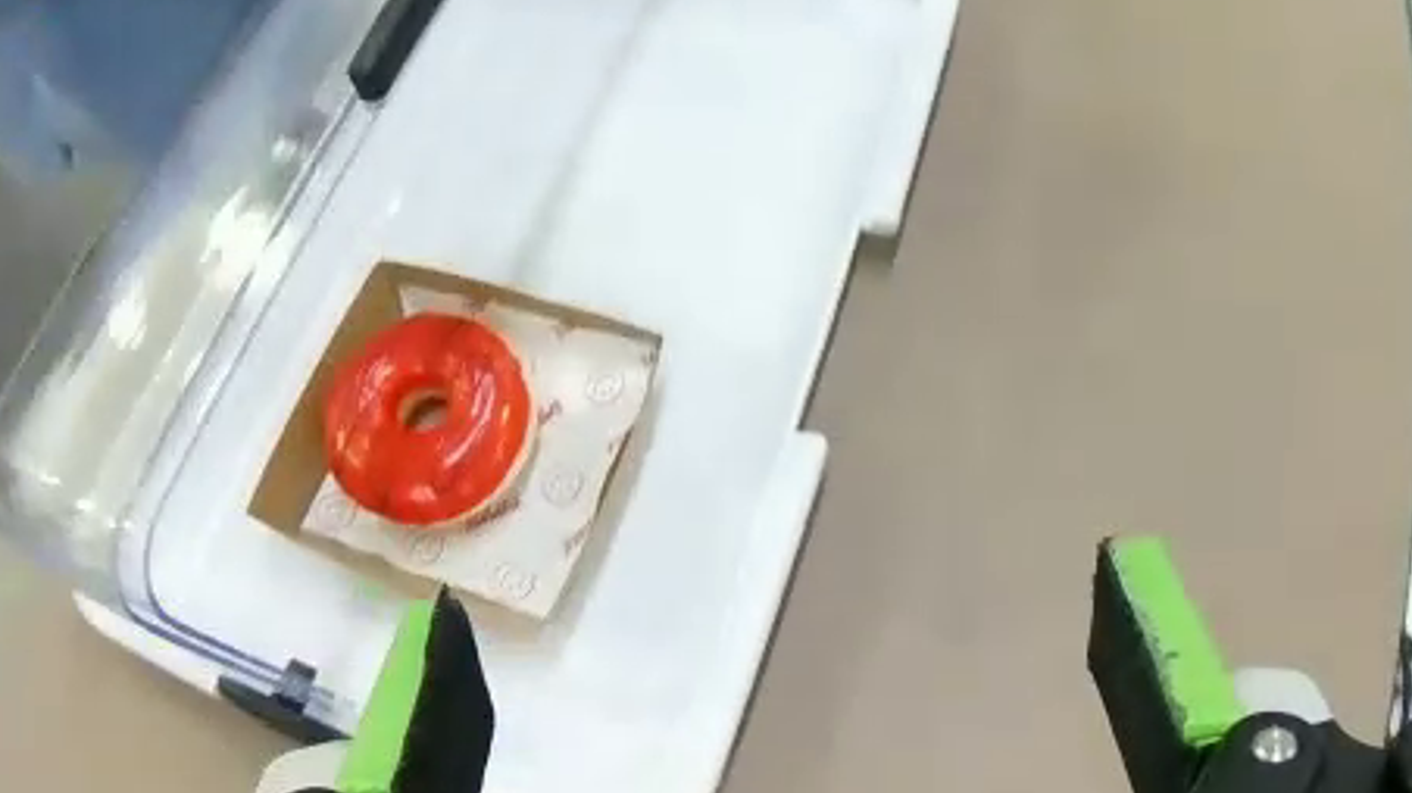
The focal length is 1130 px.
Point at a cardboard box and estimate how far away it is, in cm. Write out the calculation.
Position in the image: (591, 366)
Edge pixels: (395, 586), (517, 292)
Apparent size = √((517 - 395)² + (586 - 292)²) = 318 px
Physical size ≈ 13.5 cm
Depth = focal length × physical size / apparent size = 1130 × 13.5 / 318 = 48.0 cm
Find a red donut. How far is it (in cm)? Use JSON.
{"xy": [429, 404], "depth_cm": 46.7}
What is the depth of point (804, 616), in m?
0.424
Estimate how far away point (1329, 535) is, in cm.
40.4
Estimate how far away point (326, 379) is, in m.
0.482
